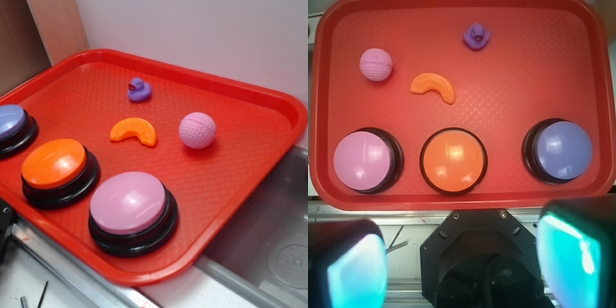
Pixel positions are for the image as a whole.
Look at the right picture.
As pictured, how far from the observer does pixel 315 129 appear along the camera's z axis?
0.272 m

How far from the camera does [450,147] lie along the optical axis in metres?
0.245

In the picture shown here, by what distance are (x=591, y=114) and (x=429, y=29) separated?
0.254 meters

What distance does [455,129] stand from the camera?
27.3 cm

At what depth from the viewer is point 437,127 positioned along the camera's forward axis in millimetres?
282

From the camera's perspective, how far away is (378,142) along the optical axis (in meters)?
0.251

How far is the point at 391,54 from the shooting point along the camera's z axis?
0.937 feet

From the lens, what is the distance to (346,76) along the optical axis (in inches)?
11.21

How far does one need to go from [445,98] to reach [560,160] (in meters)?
0.164

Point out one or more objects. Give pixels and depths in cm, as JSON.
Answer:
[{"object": "orange button", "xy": [454, 160], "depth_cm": 24.5}, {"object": "tray", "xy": [462, 200], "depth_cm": 26.8}, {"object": "orange segment", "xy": [434, 86], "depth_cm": 27.4}]

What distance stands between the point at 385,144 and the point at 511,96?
0.174 meters

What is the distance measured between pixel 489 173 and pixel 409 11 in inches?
9.92

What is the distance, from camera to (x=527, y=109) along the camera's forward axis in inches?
11.22

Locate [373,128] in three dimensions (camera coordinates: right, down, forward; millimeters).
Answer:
(-114, -34, 272)

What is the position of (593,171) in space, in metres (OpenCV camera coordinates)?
(0.182, 0.023, 0.283)
